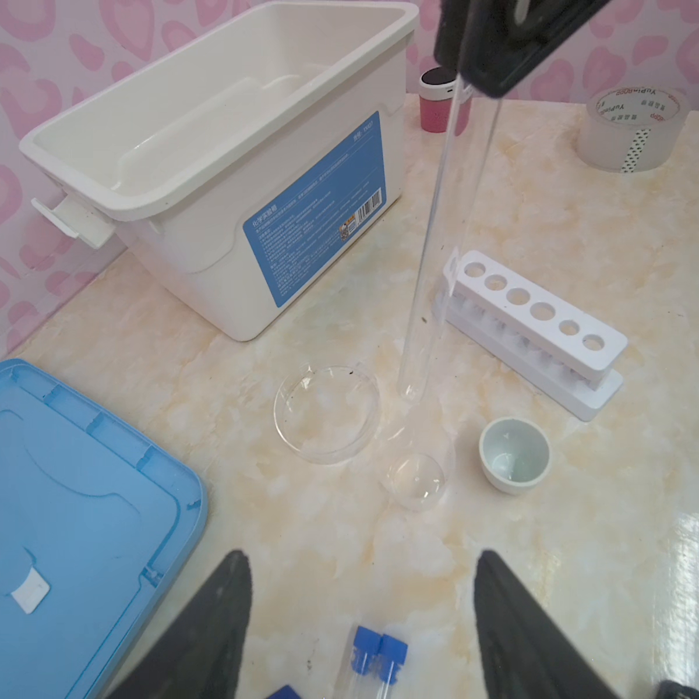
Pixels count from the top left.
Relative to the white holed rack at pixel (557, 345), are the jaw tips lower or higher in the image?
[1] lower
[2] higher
[1]
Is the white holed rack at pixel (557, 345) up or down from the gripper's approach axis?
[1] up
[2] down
[2]
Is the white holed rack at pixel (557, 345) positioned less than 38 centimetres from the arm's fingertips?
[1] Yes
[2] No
[1]
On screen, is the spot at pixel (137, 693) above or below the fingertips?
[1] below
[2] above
[1]
